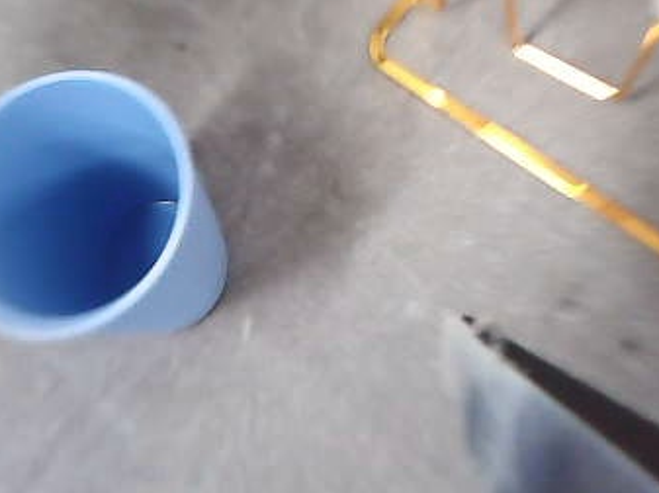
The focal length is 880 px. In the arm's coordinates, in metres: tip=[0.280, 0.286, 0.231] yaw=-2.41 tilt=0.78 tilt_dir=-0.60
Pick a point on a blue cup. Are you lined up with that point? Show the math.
Blue cup: at (75, 227)
Where the gripper would land if lowered straight down: (338, 443)
Gap right in the picture ≈ -0.097 m
Gap up in the picture ≈ 0.079 m
Picture right, in the arm's axes = (cos(yaw), sin(yaw)) = (cos(-2.41), sin(-2.41)) = (-0.744, -0.668)
Picture up, in the arm's axes = (-sin(yaw), cos(yaw)) = (0.668, -0.744)
Move = gap right · picture right + gap up · picture up = -0.097 · (-0.744, -0.668) + 0.079 · (0.668, -0.744) = (0.125, 0.006) m
Target = tip + move = (0.280, 0.286) + (0.125, 0.006) = (0.405, 0.292) m
Distance to move = √(0.125² + 0.006²) = 0.125 m
Lined up (within 0.02 m)? 0.125 ≥ 0.02, so no
